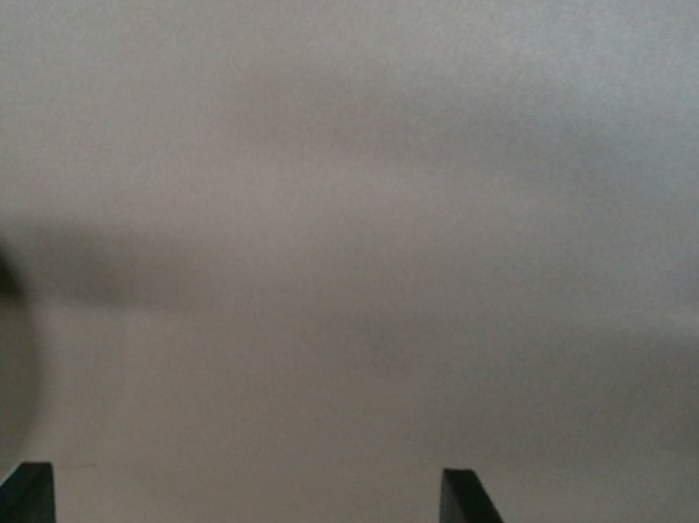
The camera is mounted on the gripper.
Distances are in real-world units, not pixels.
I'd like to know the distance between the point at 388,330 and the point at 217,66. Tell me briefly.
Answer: Roughly 5 in.
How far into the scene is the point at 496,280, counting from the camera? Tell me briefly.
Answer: It's roughly 12 in from the lens.
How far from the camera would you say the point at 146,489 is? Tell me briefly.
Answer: I'd estimate 12 in.
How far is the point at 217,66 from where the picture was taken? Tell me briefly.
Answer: Around 10 in.
